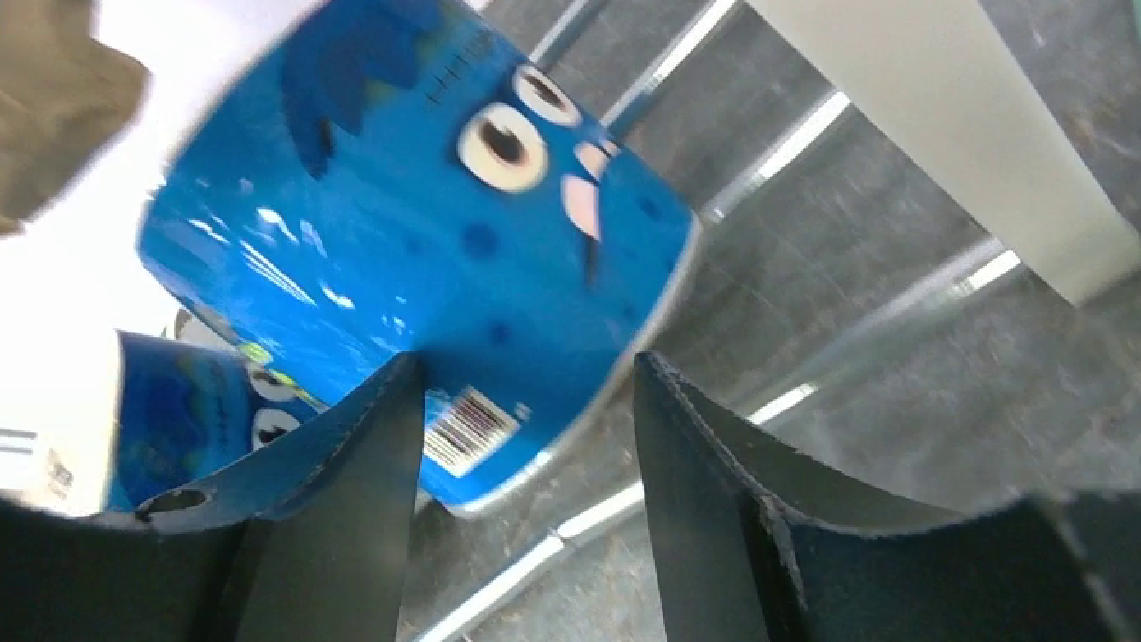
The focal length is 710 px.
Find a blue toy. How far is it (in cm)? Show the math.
Location: (403, 209)
Edge pixels: (238, 82), (610, 392)
Span in pixels = sqrt((610 - 238)^2 + (392 - 82)^2) = 484 px
Real span ≈ 9.9 cm
Depth = focal length * real span / span in pixels = 710 * 9.9 / 484 = 14.5 cm
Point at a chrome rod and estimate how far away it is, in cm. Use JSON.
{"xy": [572, 22], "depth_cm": 31.3}
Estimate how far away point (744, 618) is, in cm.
7.1
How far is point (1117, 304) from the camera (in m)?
0.14
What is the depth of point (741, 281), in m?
0.21
